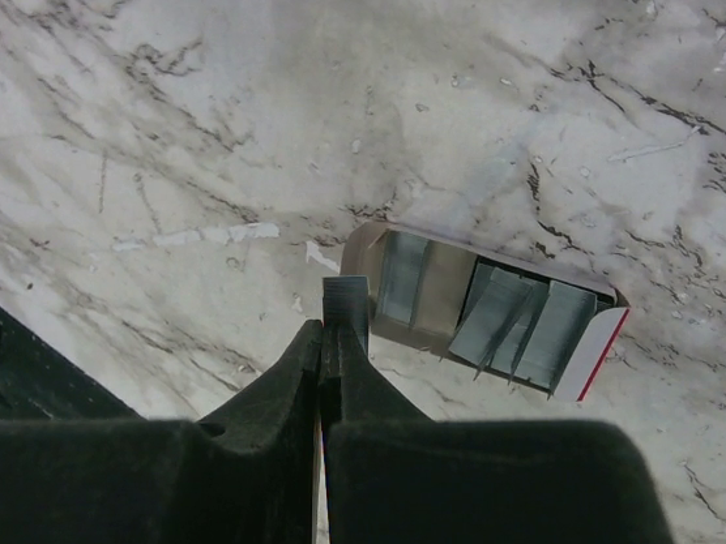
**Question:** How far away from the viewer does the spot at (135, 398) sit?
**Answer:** 284mm.

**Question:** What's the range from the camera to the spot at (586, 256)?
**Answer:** 146mm.

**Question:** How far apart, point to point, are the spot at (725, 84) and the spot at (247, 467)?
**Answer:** 128mm.

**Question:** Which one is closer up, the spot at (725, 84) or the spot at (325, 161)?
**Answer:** The spot at (725, 84).

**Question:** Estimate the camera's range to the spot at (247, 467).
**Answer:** 44mm.

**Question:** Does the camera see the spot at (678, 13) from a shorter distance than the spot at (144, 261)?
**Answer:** Yep.

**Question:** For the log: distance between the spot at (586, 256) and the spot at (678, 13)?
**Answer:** 62mm.

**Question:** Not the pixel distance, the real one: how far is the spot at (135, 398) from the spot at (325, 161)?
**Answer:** 198mm.

